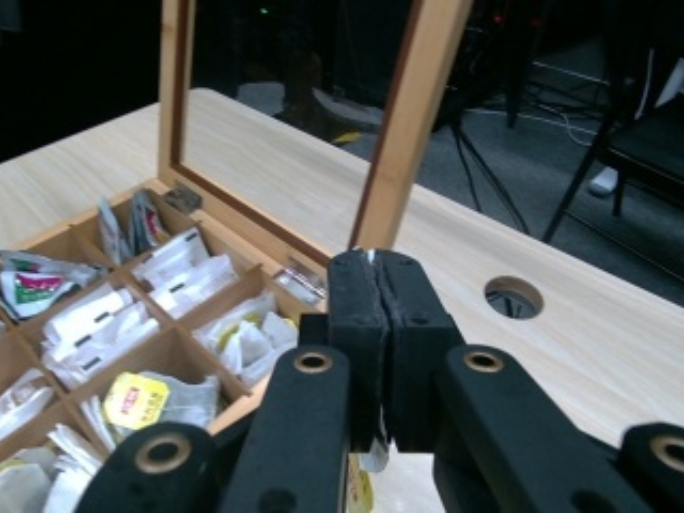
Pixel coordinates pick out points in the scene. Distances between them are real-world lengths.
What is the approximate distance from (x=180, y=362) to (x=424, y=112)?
0.688 feet

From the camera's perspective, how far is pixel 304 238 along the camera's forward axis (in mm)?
315

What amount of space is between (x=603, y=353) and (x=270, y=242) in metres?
0.271

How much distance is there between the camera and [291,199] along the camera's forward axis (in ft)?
1.024

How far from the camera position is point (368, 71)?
9.74 inches

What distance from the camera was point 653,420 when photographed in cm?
32.7

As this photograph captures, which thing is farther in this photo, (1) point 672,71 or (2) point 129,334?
(1) point 672,71

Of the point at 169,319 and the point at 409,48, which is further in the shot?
the point at 169,319

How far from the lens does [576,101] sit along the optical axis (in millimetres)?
2095

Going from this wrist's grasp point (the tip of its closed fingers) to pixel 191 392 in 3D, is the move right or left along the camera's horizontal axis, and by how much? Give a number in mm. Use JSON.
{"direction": "left", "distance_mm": 91}

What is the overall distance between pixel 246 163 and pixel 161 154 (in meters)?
0.098

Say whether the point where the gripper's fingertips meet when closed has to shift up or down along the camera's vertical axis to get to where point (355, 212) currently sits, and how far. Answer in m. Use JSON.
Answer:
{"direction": "up", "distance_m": 0.032}

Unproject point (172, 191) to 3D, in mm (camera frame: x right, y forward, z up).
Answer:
(-141, 381, 54)

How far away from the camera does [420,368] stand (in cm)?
7.7

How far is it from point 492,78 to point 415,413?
2.232 meters

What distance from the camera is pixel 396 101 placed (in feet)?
0.777

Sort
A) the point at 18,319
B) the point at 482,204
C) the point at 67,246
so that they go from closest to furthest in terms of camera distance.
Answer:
the point at 18,319 < the point at 67,246 < the point at 482,204

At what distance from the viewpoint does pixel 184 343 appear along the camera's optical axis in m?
0.281

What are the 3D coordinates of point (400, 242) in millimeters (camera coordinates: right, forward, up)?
(57, 455, 14)

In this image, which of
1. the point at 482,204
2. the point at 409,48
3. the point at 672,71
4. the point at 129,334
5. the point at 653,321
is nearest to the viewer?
the point at 409,48

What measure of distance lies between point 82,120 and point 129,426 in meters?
0.974

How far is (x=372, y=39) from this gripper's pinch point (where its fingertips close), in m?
0.176

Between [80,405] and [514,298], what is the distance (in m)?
0.340

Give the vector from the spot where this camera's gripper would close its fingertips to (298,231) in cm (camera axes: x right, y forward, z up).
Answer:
(-3.6, 20.5, 2.3)

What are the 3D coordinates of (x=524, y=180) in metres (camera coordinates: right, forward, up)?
(0.643, 1.653, 0.268)

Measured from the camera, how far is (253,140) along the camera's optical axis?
320 mm

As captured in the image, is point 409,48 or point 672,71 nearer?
point 409,48
